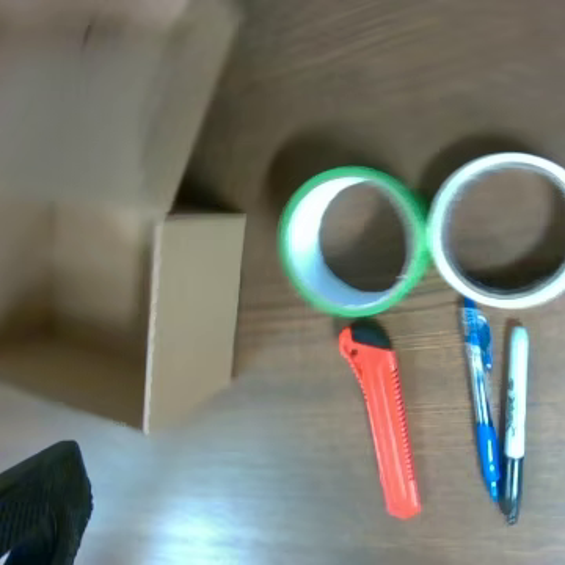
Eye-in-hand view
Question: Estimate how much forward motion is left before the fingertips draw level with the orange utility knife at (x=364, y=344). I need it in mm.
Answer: 229mm

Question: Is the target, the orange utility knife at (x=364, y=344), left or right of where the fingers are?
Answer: right

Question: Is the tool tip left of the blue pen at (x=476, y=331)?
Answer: yes

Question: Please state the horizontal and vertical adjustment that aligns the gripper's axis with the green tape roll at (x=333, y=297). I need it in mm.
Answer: left: 2mm / down: 75mm

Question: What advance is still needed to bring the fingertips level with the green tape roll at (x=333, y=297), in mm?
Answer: 222mm

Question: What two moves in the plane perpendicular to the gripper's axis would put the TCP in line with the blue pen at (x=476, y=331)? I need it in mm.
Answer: right: 91mm / down: 96mm

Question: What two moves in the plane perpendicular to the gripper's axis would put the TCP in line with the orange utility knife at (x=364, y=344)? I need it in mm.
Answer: right: 19mm / down: 114mm

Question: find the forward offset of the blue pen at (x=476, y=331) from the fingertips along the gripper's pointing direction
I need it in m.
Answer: 0.216m

